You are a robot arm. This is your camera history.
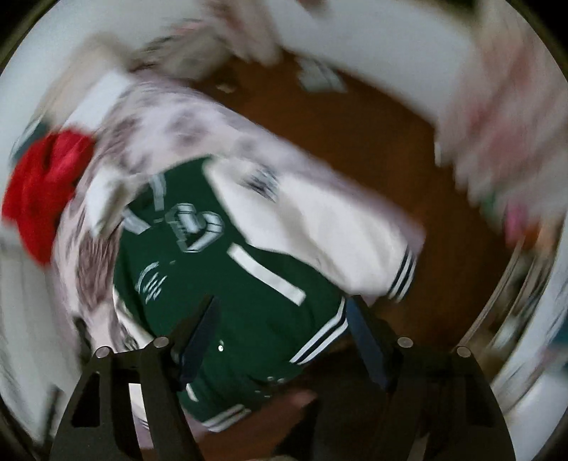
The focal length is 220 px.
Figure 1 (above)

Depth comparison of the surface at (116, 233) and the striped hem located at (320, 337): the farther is the surface at (116, 233).
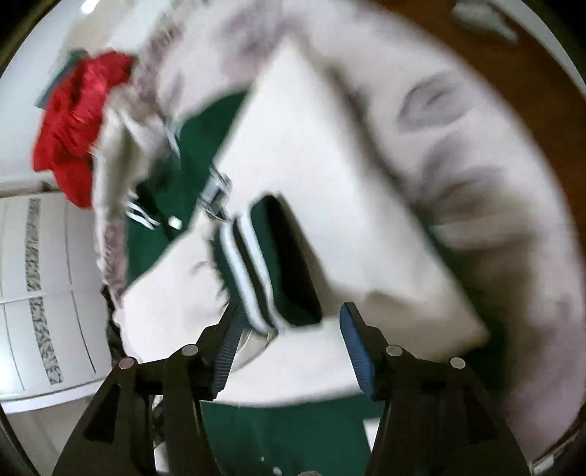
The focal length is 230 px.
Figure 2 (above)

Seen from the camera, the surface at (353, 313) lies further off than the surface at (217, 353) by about 1 inch.
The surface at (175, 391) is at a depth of 2 inches.
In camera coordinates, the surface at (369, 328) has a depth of 4 inches.
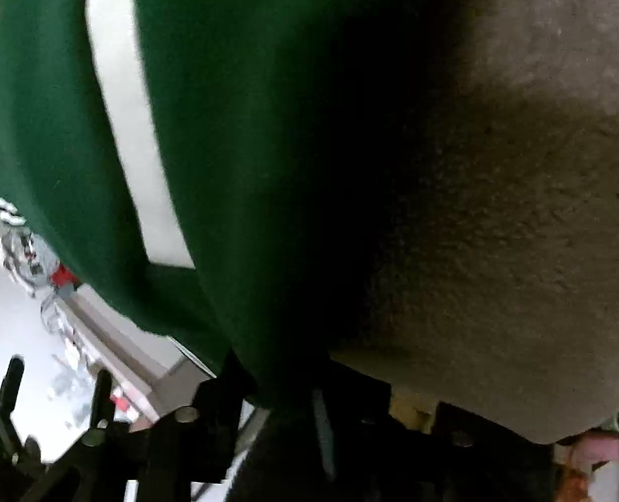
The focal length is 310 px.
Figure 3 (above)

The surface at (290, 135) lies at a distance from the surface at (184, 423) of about 3 inches.
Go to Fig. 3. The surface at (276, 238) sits 3 inches from the camera.
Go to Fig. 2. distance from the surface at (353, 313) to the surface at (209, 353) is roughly 3 inches
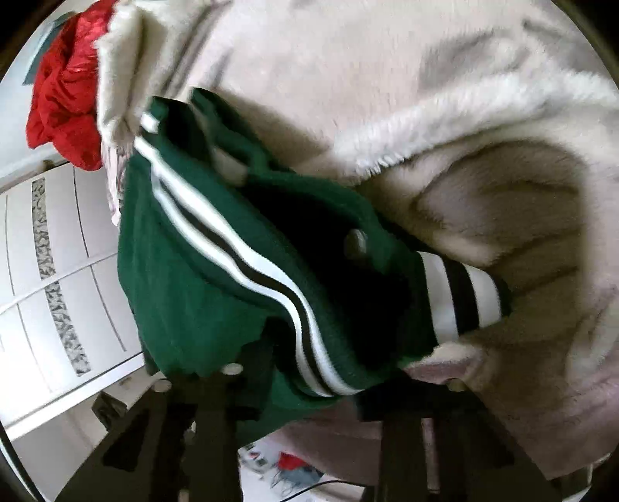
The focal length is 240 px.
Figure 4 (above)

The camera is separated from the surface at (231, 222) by 3 inches.
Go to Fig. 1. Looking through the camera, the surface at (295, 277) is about 13 inches away.
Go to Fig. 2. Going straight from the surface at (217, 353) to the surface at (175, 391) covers 1 inch.
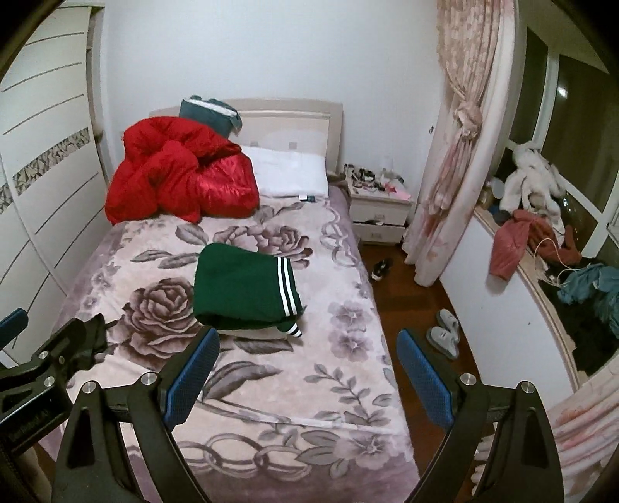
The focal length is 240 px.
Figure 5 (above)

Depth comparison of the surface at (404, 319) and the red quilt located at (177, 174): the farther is the surface at (404, 319).
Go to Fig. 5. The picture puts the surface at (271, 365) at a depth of 25 inches.
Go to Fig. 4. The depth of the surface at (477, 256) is 3 inches.
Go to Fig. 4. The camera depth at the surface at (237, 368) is 3 inches.
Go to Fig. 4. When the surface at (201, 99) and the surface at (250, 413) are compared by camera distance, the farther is the surface at (201, 99).
